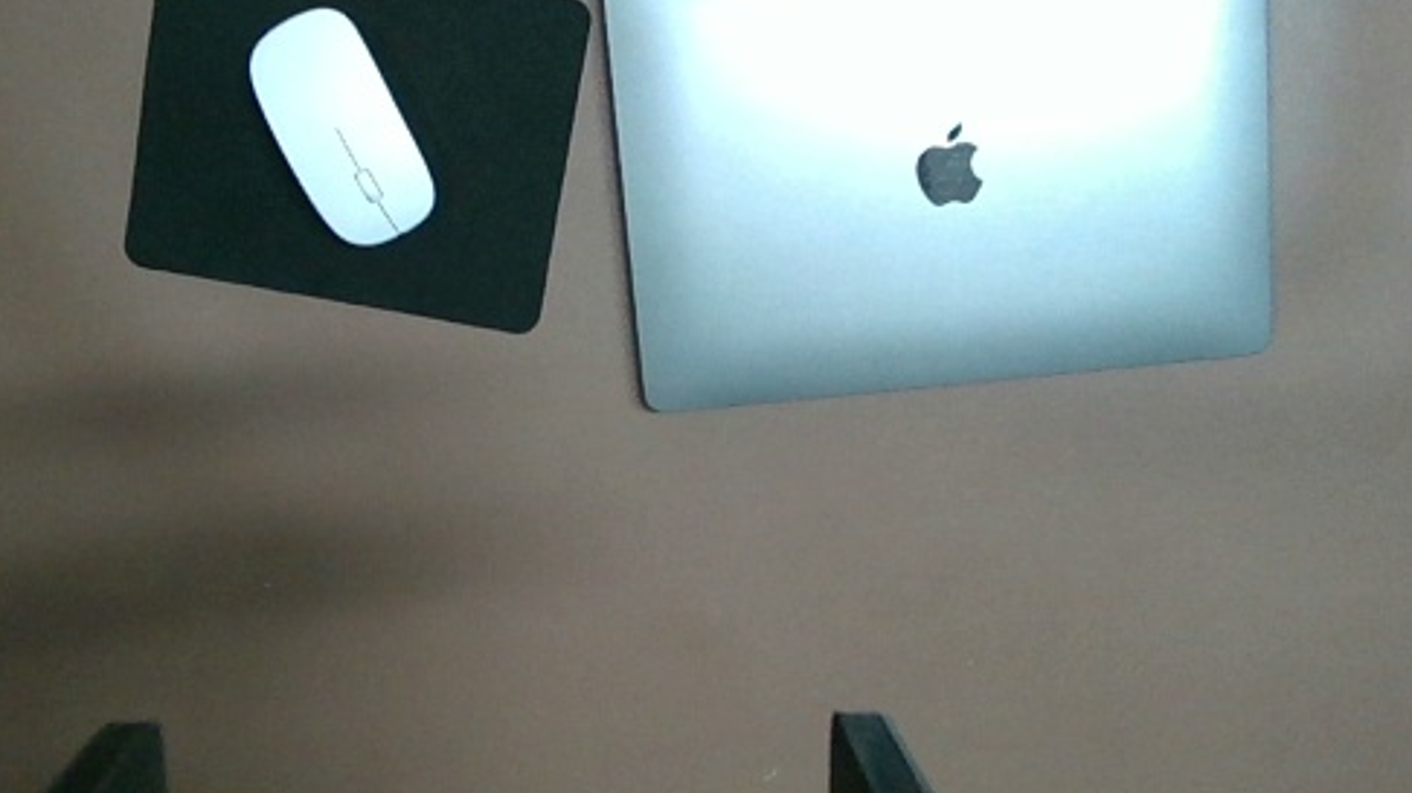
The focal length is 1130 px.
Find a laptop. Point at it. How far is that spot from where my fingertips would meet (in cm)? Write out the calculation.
Where the fingertips would meet: pixel (505, 743), depth ≈ 16.4 cm
Laptop: pixel (957, 158), depth ≈ 52.4 cm
Forward = object depth − fingertip depth = 52.4 − 16.4 = 36.0 cm
Right of the fingertips ≈ 18.8 cm
Down from the fingertips ≈ -13.7 cm
Straight-line distance = √(forward² + right² + down²) = √(36.0² + 18.8² + (-13.7)²) = 42.9 cm
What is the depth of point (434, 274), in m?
0.547
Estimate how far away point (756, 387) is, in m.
0.545
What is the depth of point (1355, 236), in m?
0.530
